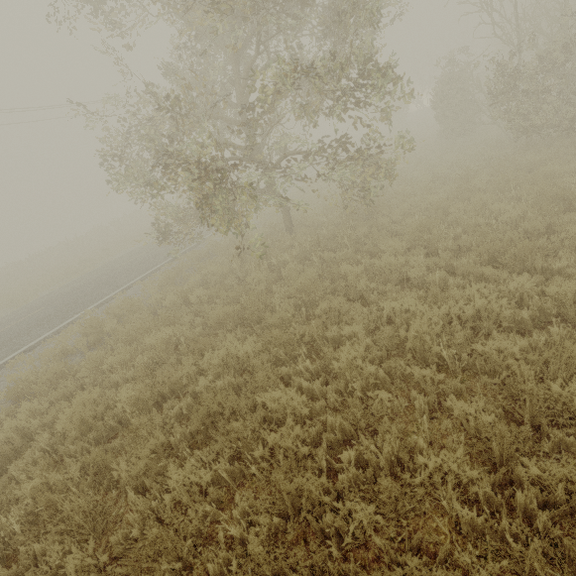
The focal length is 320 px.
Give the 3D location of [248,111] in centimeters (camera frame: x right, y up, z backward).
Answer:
(-101, 450, -802)

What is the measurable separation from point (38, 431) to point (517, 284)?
28.8ft

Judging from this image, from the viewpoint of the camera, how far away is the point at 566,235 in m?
5.96

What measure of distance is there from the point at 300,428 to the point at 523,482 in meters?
2.31

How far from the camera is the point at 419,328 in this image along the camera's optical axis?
465 cm

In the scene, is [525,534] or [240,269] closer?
[525,534]

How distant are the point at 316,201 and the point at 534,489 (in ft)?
48.7

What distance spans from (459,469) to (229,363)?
393cm

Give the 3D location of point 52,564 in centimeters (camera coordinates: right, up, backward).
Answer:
(-259, -304, -350)

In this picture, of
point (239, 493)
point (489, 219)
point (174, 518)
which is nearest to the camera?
point (174, 518)

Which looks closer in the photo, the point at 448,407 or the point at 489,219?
the point at 448,407

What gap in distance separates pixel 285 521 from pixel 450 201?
8957mm

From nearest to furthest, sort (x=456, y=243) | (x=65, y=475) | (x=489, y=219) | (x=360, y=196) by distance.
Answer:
(x=65, y=475)
(x=456, y=243)
(x=489, y=219)
(x=360, y=196)

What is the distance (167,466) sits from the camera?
4.35 m

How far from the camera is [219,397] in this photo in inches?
186

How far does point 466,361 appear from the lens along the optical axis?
14.8 ft

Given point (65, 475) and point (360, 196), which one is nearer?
point (65, 475)

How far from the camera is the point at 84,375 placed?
23.1ft

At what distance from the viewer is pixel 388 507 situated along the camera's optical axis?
2.96 m

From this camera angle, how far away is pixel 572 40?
10.4 meters

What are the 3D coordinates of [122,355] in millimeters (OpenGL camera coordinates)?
(-3723, -1511, -7110)

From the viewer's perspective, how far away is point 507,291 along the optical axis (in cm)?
522

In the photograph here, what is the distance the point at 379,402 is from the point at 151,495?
10.5ft
